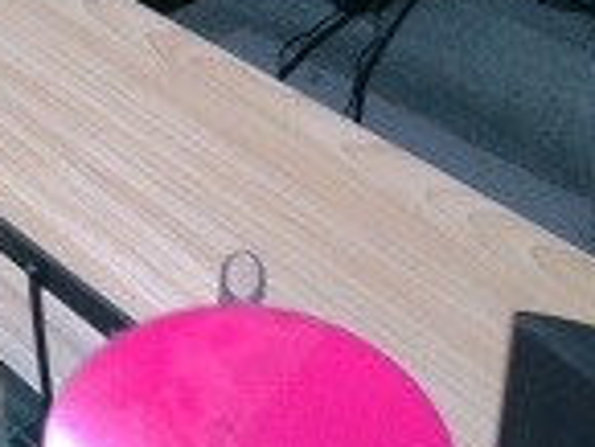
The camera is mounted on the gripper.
How far back from the lens is the point at 576,30? (in m) A rough figure will do.
1.77 m
How far back from the lens is the point at 338,338? (in m) A rough figure will do.
0.10 m
How far back from the lens is the point at 63,186? (in m) A rough figure will do.
0.36 m
